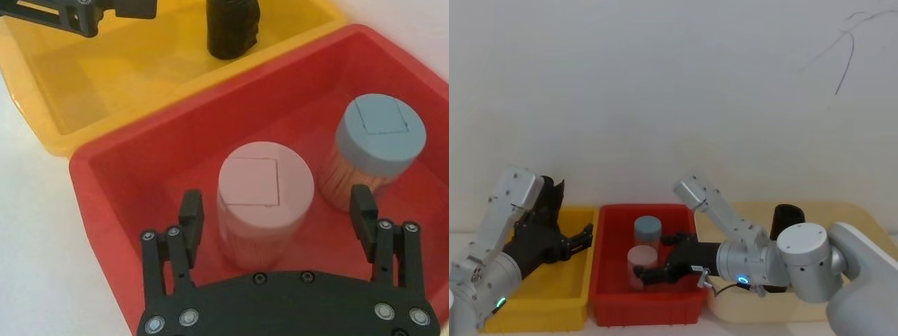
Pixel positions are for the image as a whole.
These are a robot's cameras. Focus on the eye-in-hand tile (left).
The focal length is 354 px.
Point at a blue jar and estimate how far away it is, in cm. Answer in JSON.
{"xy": [381, 129], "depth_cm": 19.9}
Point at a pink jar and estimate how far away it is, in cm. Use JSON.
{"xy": [264, 185], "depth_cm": 17.4}
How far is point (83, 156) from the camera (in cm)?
19.5
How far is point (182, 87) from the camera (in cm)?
22.8
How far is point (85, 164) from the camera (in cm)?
19.2
